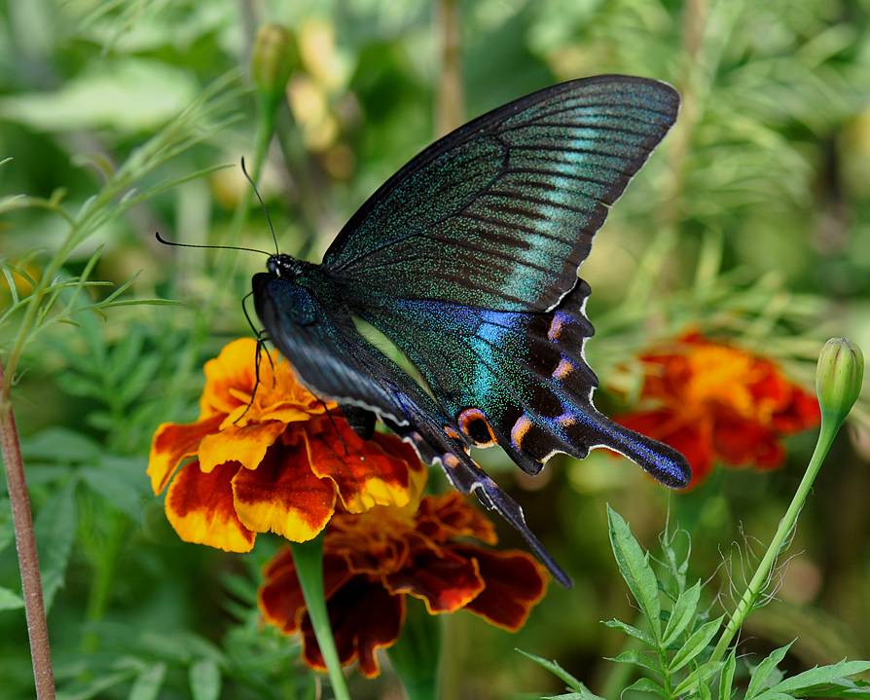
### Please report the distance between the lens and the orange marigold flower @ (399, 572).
~28.5 centimeters

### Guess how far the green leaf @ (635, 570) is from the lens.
~24.5 centimeters

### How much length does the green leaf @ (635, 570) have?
~2.0 centimeters

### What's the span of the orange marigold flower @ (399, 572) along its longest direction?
~4.6 centimeters

